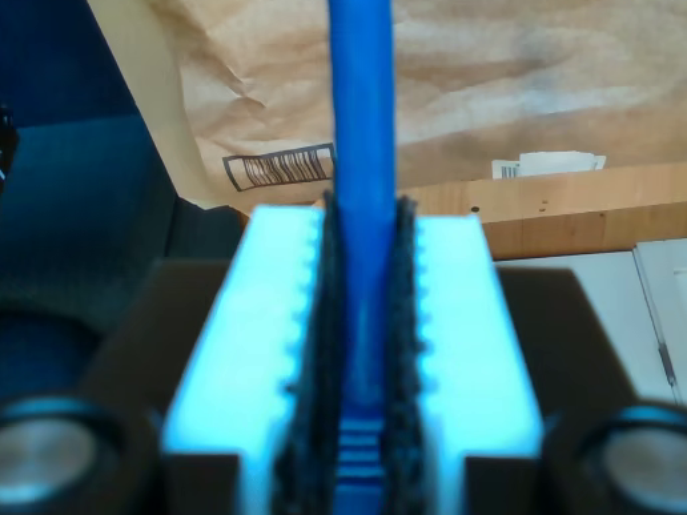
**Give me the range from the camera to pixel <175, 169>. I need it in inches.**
It's roughly 23 in from the lens.

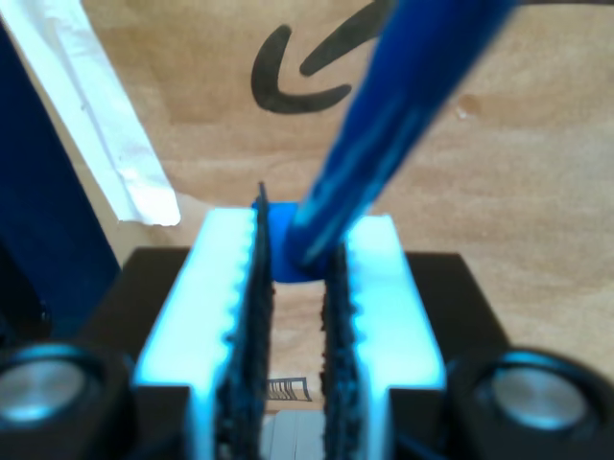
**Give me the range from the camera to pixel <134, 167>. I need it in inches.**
It's roughly 14 in from the lens.

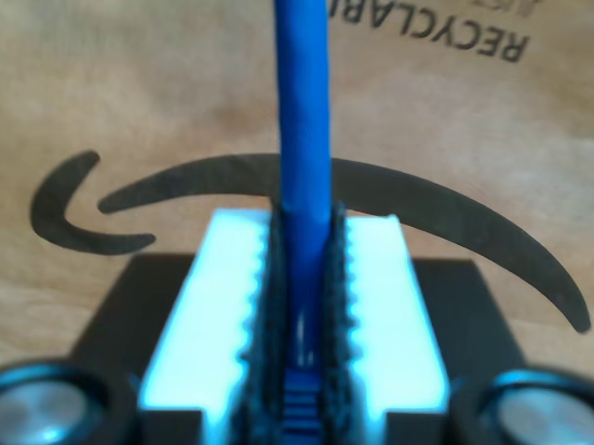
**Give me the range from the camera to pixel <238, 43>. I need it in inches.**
It's roughly 10 in from the lens.

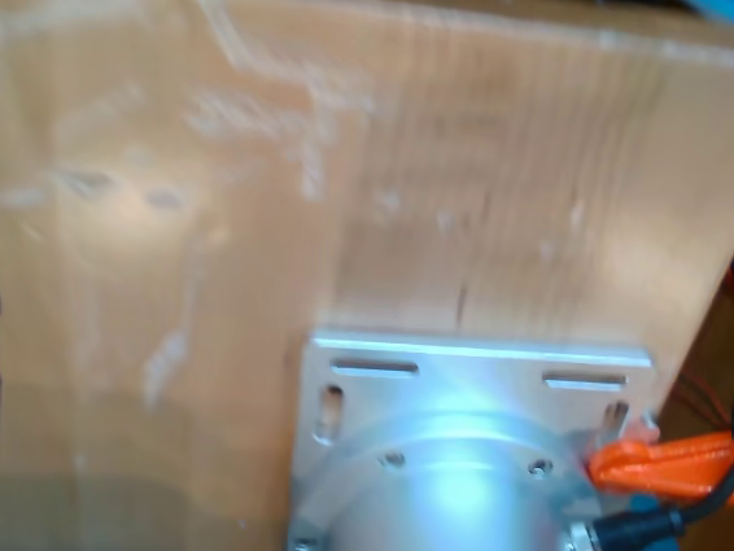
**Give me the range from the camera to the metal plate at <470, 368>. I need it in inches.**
It's roughly 11 in from the lens.

